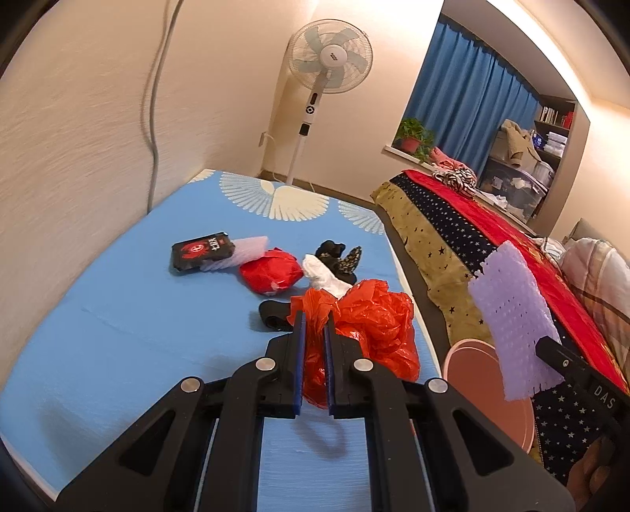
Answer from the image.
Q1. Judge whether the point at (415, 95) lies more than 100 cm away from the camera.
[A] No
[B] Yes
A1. [B] Yes

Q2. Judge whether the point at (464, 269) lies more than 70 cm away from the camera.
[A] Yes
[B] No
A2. [B] No

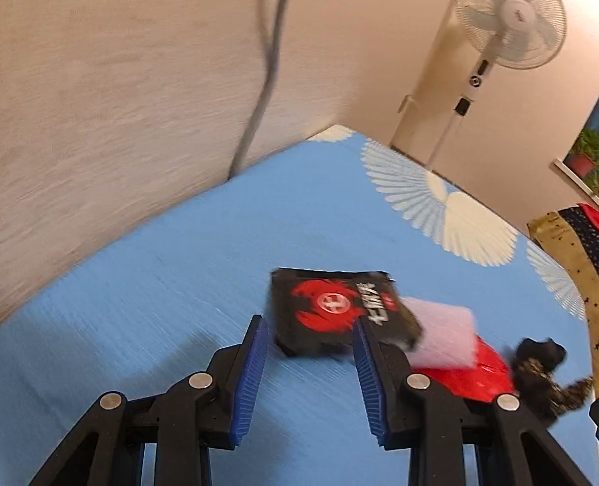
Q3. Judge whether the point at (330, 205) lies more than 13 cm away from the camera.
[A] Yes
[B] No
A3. [A] Yes

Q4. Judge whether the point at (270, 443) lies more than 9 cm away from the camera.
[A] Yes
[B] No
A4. [A] Yes

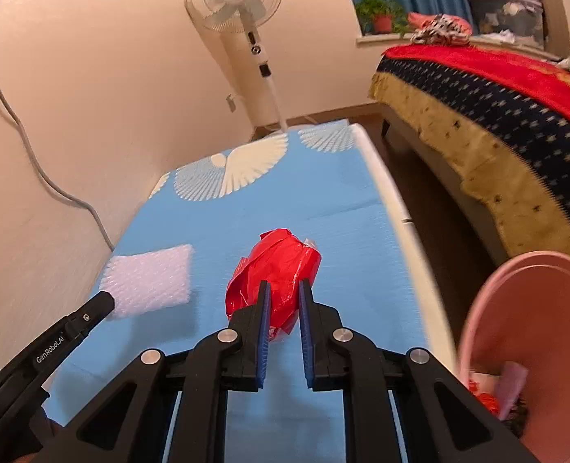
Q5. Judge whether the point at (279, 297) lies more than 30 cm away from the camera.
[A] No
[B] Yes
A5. [A] No

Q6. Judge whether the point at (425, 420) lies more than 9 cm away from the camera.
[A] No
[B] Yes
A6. [A] No

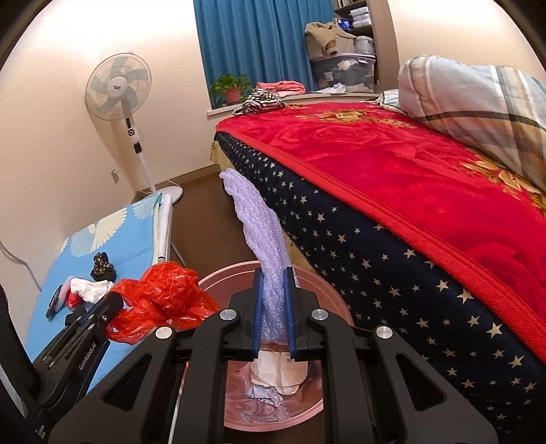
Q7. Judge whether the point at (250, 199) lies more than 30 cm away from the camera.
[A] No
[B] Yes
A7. [A] No

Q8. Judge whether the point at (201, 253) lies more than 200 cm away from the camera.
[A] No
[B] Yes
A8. [A] No

